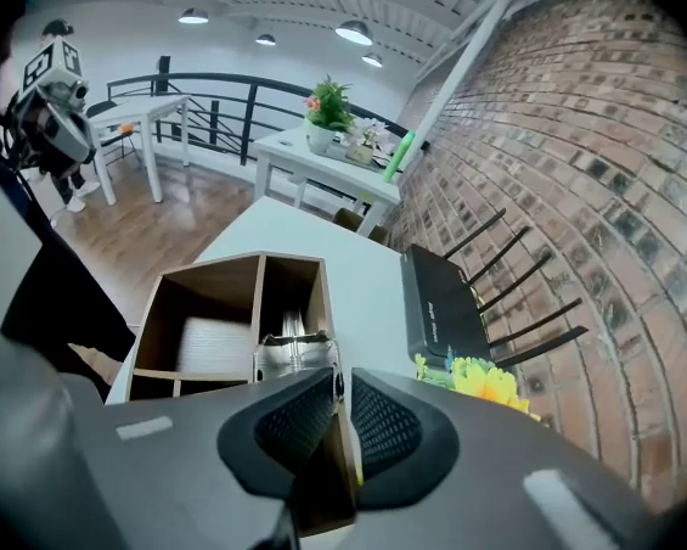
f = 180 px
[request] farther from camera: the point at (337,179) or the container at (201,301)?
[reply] The point at (337,179).
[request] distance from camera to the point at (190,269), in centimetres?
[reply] Approximately 14.1 centimetres.
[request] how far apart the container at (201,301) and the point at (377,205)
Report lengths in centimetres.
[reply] Approximately 67.1 centimetres.
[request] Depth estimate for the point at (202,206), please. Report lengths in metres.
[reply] Approximately 1.300 metres.
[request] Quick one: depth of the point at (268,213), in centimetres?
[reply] Approximately 35.2 centimetres.
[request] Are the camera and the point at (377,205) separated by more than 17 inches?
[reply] Yes.
